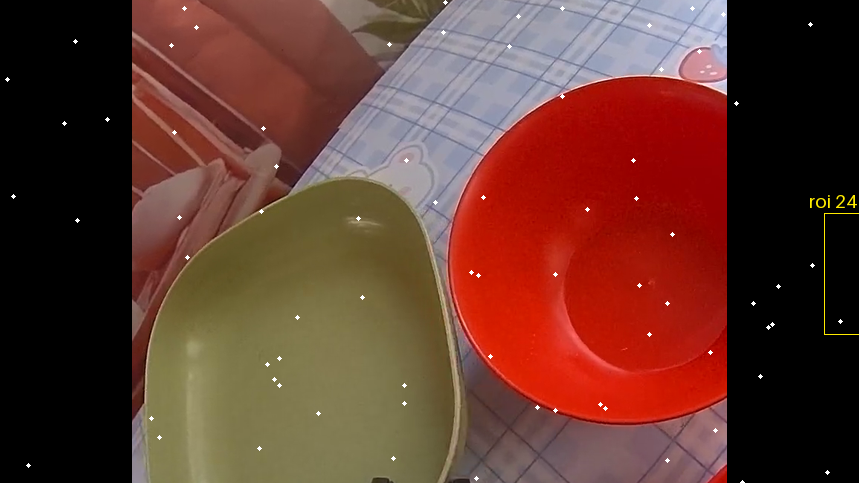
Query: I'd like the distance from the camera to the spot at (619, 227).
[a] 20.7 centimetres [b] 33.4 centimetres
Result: a
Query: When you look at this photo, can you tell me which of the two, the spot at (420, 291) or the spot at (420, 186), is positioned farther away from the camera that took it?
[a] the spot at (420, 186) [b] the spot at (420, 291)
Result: a
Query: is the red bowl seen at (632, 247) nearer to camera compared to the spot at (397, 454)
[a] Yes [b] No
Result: b
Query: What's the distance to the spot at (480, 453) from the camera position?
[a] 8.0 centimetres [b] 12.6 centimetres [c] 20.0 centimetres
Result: c
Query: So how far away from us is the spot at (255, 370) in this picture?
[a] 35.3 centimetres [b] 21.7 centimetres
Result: b
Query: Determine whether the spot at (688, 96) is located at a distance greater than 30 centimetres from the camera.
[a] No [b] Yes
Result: a
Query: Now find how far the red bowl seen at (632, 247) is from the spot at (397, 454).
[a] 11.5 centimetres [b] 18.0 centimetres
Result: a
